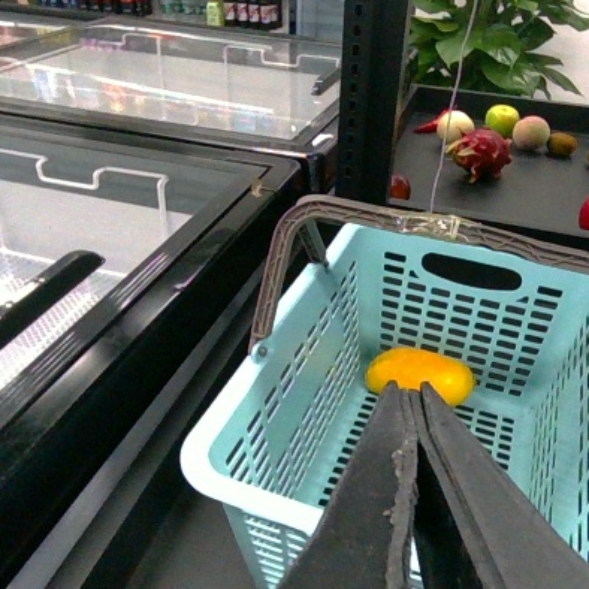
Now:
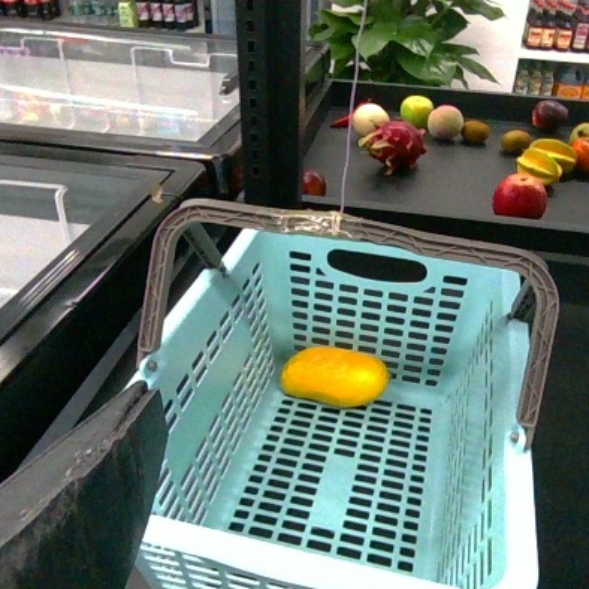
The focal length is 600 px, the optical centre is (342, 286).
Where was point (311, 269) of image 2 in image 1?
[405, 271]
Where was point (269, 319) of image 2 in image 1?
[359, 316]
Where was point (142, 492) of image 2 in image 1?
on the gripper
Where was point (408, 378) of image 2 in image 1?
[492, 386]
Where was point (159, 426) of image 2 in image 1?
on the gripper
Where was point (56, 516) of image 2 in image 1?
on the gripper
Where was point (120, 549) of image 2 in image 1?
on the gripper
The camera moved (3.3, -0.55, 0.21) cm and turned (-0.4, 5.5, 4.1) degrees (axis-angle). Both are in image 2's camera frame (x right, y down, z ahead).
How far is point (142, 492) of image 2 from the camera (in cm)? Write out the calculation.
Same point in image 1: it moves with the camera, so can't triangulate
Depth: about 9.1 cm
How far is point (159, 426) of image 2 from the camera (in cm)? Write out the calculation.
Same point in image 1: it moves with the camera, so can't triangulate
Depth: about 9.9 cm
